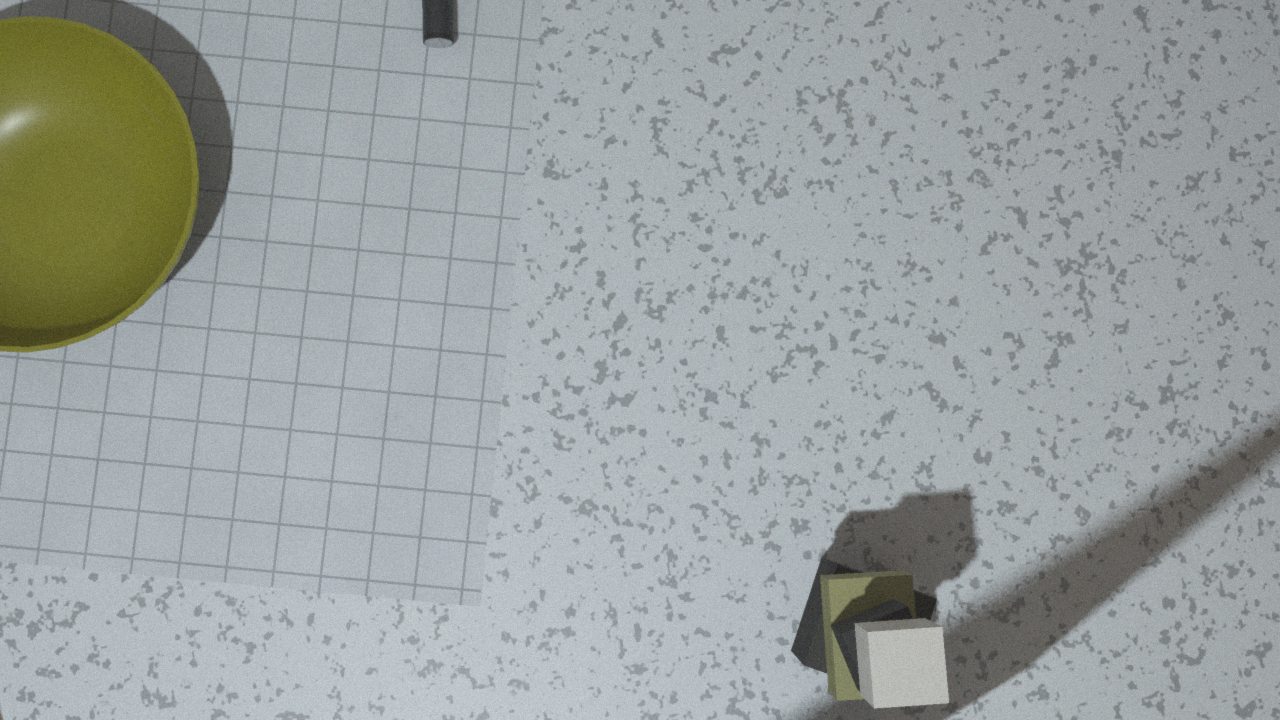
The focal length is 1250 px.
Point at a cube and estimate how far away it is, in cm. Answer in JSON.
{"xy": [901, 663], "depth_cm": 56.5}
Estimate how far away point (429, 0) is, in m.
0.732
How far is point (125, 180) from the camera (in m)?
0.736
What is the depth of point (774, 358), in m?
0.732
